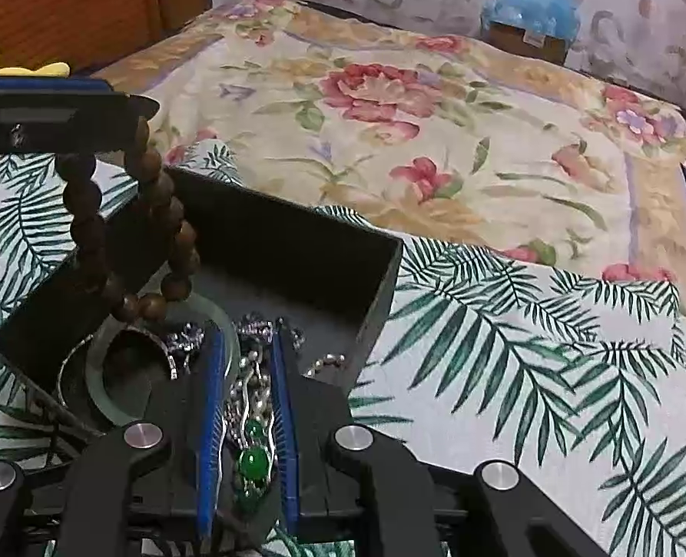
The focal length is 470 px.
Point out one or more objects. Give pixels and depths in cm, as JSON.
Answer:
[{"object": "palm-leaf printed cloth", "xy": [518, 372], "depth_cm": 22.3}, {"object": "box", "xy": [296, 247], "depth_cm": 22.0}]

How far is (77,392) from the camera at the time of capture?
0.192 metres

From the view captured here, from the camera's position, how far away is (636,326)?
0.465 metres

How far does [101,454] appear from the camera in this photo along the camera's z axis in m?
0.069

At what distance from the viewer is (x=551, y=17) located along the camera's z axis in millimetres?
1466

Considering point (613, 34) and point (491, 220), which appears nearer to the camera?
point (491, 220)

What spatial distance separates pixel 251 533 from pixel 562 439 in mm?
145

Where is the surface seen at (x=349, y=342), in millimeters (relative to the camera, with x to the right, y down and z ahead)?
(3, 30, 226)

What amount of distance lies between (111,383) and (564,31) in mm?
1851

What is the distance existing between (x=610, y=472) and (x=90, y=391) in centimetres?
24.6

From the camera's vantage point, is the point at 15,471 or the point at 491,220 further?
the point at 491,220

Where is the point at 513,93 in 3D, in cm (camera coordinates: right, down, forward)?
(41.7, -41.4, 100.4)

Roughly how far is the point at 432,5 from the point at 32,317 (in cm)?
196.8

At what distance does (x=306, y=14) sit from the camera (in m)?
1.208

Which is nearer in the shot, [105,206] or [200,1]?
[105,206]

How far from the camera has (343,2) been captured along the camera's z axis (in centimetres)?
182.9

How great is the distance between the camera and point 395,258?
0.190 m

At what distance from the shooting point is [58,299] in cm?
18.3
